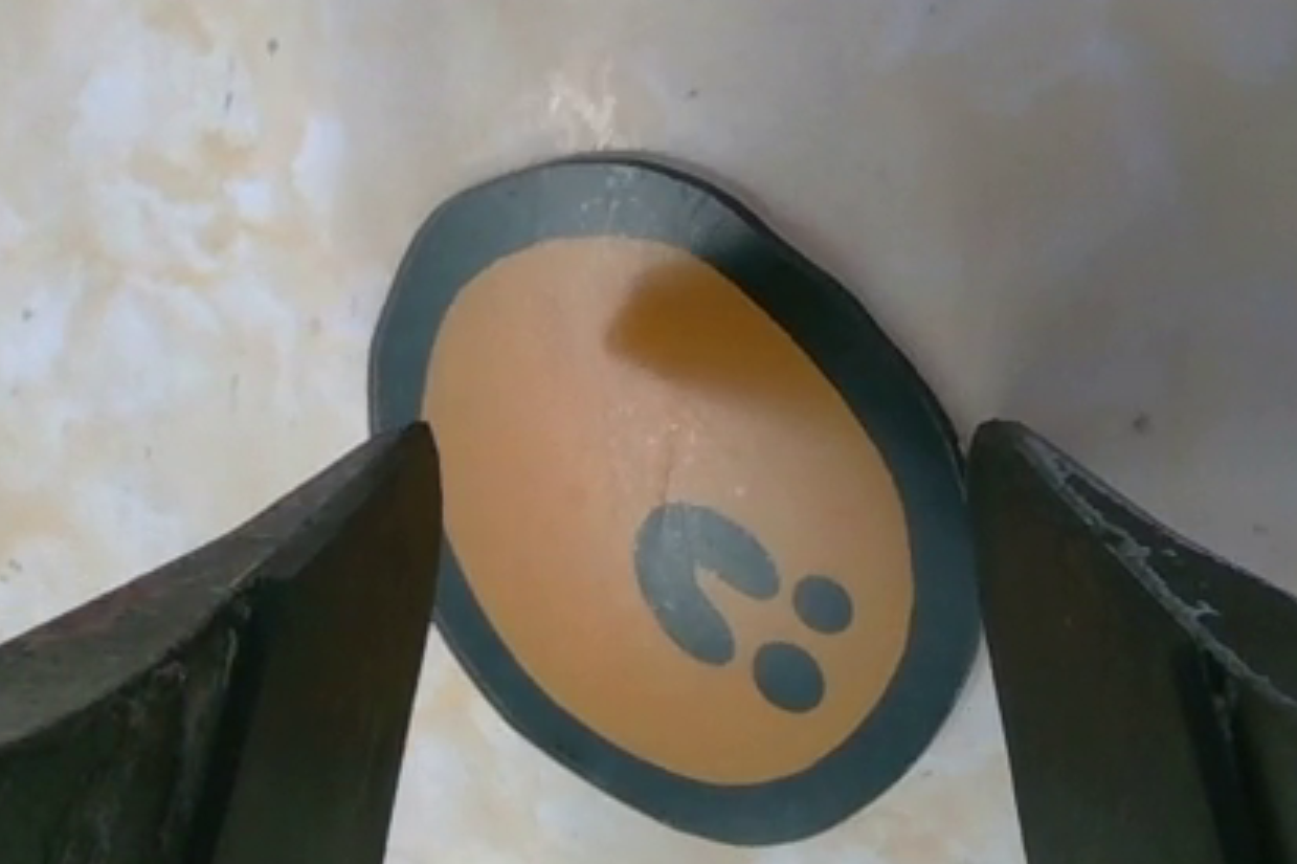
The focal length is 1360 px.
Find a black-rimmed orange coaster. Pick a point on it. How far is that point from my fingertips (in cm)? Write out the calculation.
Where the fingertips would meet: pixel (705, 451), depth: about 14.9 cm
Black-rimmed orange coaster: pixel (708, 614), depth: about 17.3 cm
Forward = object depth - fingertip depth = 17.3 - 14.9 = 2.4 cm
Right of the fingertips: about 0.0 cm
Down from the fingertips: about 2.4 cm
Straight-line distance = sqrt(forward^2 + right^2 + down^2) = sqrt(2.4^2 + 0.0^2 + 2.4^2) = 3.4 cm
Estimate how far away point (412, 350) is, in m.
0.180
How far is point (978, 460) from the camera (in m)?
0.148
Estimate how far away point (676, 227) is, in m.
0.159
